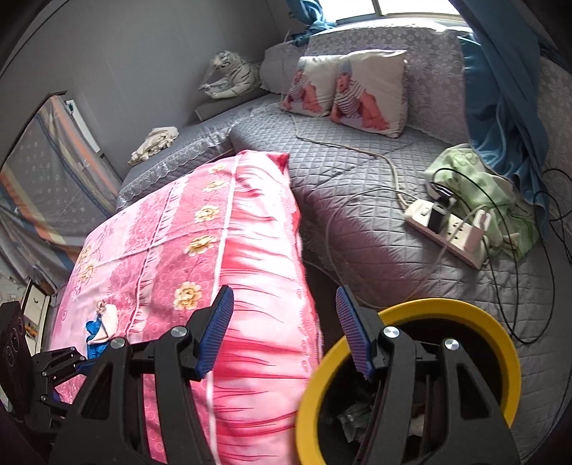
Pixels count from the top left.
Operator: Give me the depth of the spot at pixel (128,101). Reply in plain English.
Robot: About 150.5 centimetres from the camera.
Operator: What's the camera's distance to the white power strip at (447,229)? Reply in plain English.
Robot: I'd estimate 34.8 centimetres.
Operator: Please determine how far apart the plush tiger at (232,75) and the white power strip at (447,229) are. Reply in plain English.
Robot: They're about 216.6 centimetres apart.
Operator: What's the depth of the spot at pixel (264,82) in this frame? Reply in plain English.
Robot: It's 177.3 centimetres away.
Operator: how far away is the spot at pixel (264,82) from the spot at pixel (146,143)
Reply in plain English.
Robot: 124.6 centimetres or so.
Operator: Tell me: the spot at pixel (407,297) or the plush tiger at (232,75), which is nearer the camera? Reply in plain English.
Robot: It looks like the spot at pixel (407,297) is nearer.
